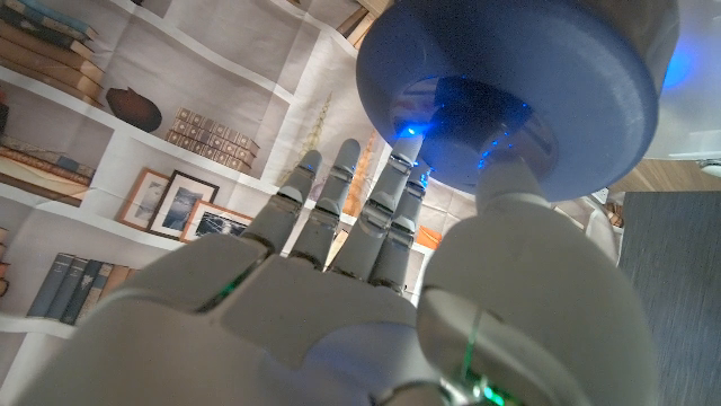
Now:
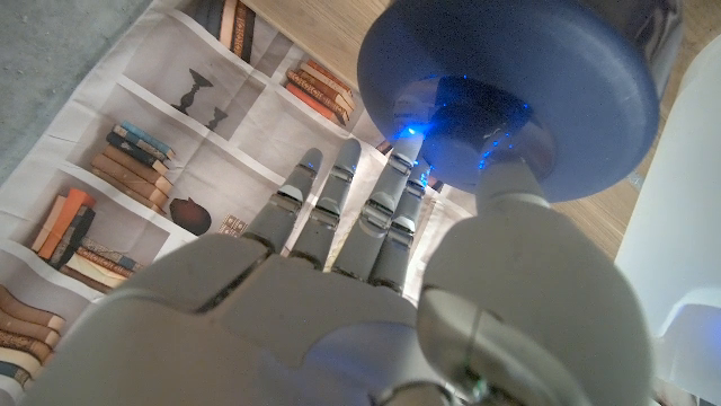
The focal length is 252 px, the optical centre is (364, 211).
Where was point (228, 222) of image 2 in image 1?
[181, 117]
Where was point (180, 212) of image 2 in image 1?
[121, 105]
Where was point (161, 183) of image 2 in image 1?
[88, 69]
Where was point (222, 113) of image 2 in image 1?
out of view
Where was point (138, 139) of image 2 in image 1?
[41, 16]
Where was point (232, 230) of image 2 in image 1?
[188, 124]
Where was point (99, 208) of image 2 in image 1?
[11, 100]
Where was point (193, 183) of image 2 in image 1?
[129, 69]
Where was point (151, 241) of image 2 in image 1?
[93, 139]
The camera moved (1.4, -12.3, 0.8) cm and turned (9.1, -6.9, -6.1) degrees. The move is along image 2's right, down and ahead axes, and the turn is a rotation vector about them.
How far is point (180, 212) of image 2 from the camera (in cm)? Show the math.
In image 1: (121, 105)
Lens distortion: small, but non-square pixels can throw off triangulation
Depth by eye ≈ 44.9 cm
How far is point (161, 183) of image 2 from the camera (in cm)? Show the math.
In image 1: (88, 69)
Lens distortion: small, but non-square pixels can throw off triangulation
Depth by eye ≈ 44.2 cm
